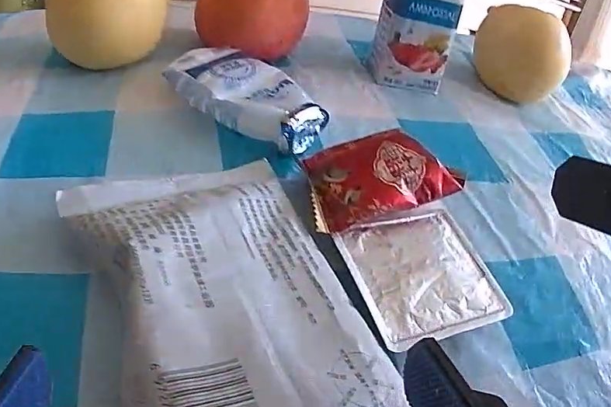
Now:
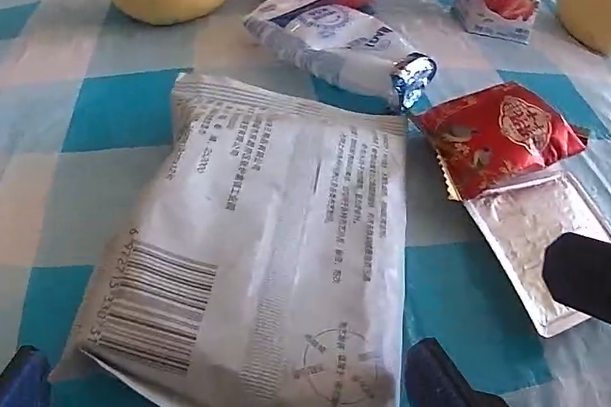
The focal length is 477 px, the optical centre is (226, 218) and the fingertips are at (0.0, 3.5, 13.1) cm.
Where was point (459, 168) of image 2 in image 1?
[332, 205]
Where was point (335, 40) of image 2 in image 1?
[239, 91]
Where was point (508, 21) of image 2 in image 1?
[417, 73]
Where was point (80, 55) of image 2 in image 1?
[21, 93]
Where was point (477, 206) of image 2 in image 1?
[345, 238]
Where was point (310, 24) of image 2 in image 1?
[220, 76]
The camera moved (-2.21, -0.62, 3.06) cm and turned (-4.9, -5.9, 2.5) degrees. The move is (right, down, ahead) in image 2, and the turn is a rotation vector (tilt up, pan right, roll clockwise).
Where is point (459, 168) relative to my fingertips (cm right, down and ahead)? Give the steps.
In image 1: (332, 205)
Lens distortion: too large to triangulate
Estimated depth ≈ 15.9 cm
Right of the camera ≈ 8.5 cm
Down from the camera ≈ -1.8 cm
Offset = (right, down, depth) - fingertips = (8.5, -1.8, 15.9) - (0.0, 3.5, 13.1) = (8.5, -5.3, 2.8) cm
Between the fingers? no
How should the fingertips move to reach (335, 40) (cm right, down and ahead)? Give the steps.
In image 1: (239, 91)
Lens distortion: too large to triangulate
Estimated depth ≈ 20.3 cm
Right of the camera ≈ 5.0 cm
Down from the camera ≈ -8.1 cm
Offset = (right, down, depth) - fingertips = (5.0, -8.1, 20.3) - (0.0, 3.5, 13.1) = (5.0, -11.6, 7.2) cm
Between the fingers? no
